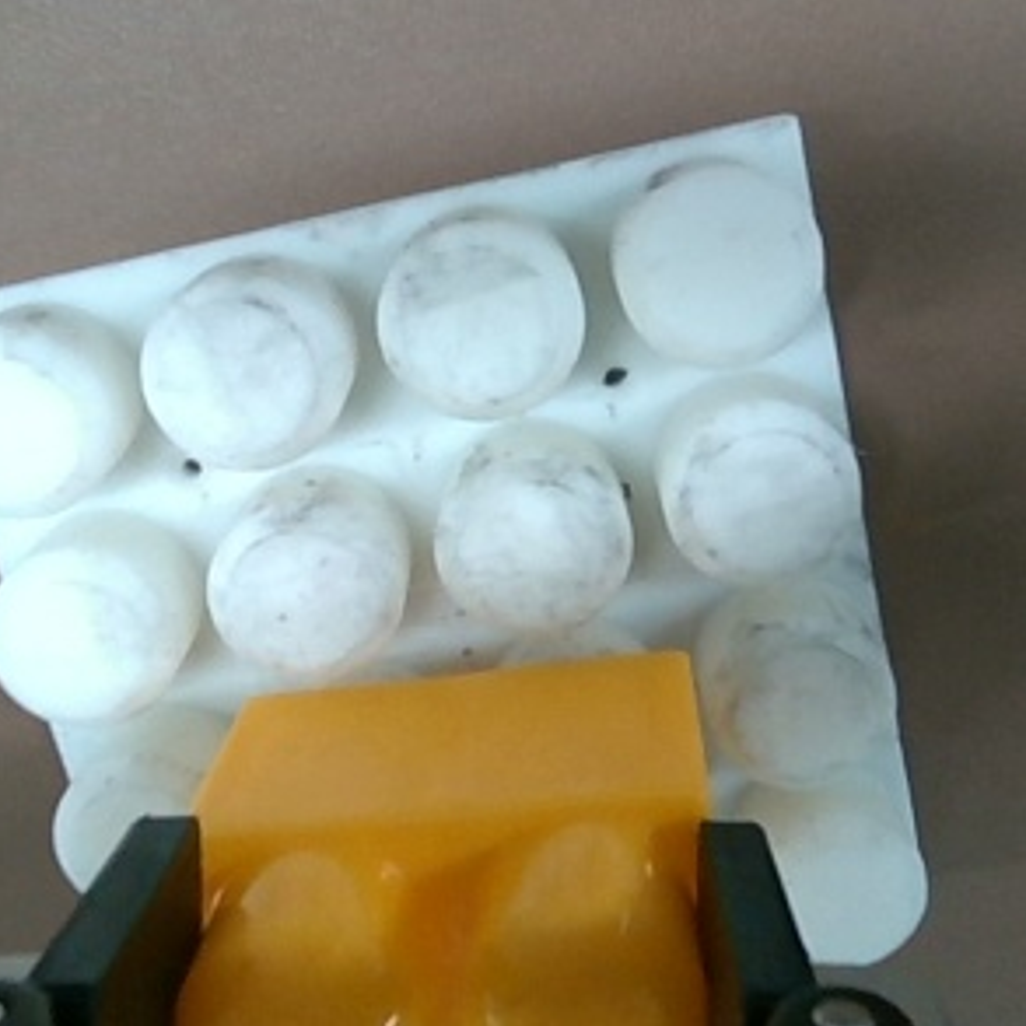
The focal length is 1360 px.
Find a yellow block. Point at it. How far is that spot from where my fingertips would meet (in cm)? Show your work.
Where the fingertips would meet: pixel (447, 889), depth: about 16.4 cm
Yellow block: pixel (453, 814), depth: about 14.8 cm
Forward = object depth - fingertip depth = 14.8 - 16.4 = -1.6 cm
Right of the fingertips: about 0.2 cm
Down from the fingertips: about -1.4 cm
Distance = sqrt(forward^2 + right^2 + down^2) = sqrt((-1.6)^2 + 0.2^2 + (-1.4)^2) = 2.1 cm
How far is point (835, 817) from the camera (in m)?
0.194
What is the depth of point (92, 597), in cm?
18.2
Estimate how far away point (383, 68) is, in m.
0.187
